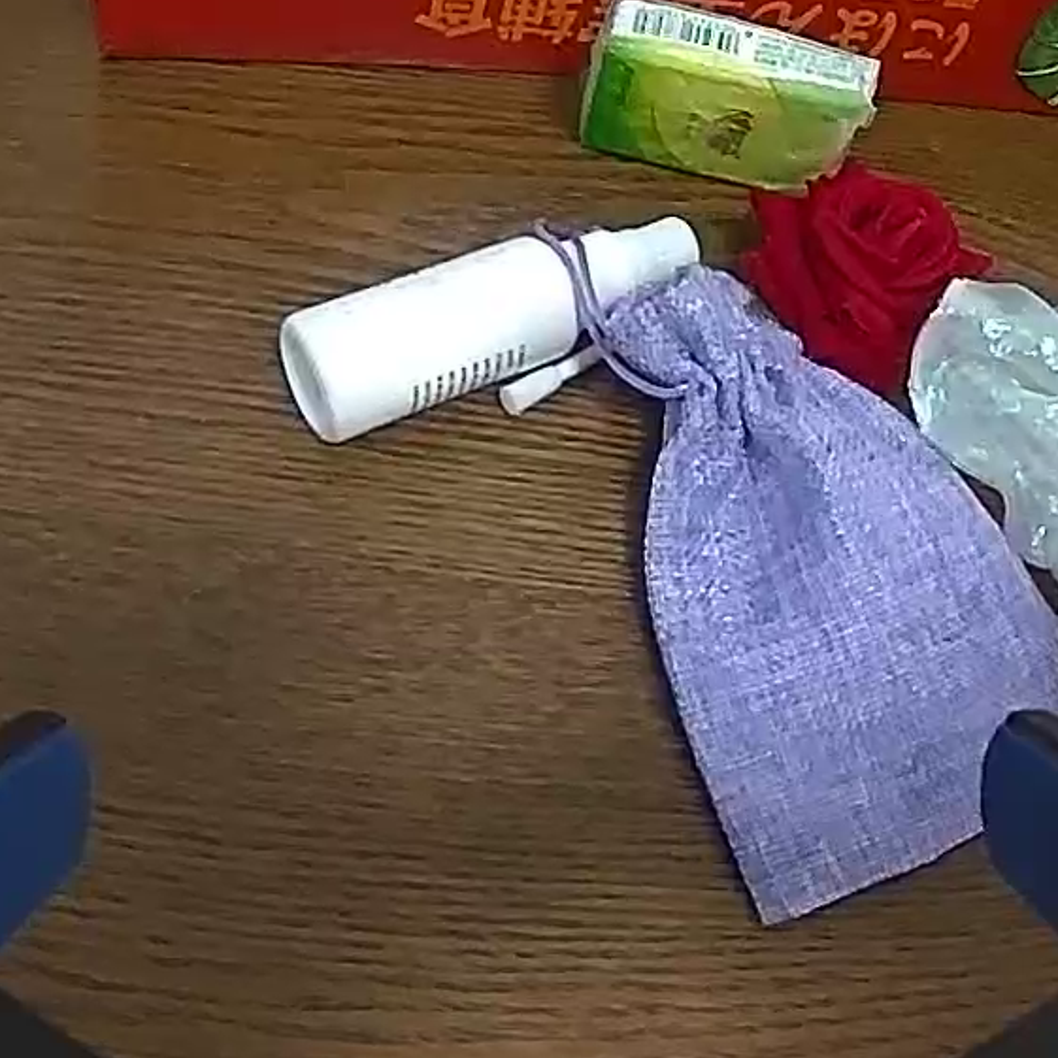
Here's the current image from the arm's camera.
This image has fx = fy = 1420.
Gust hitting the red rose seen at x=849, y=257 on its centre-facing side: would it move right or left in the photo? Right.
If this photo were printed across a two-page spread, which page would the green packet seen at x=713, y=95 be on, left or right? Right.
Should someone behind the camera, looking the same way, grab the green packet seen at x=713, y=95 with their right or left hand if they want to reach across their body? Left.
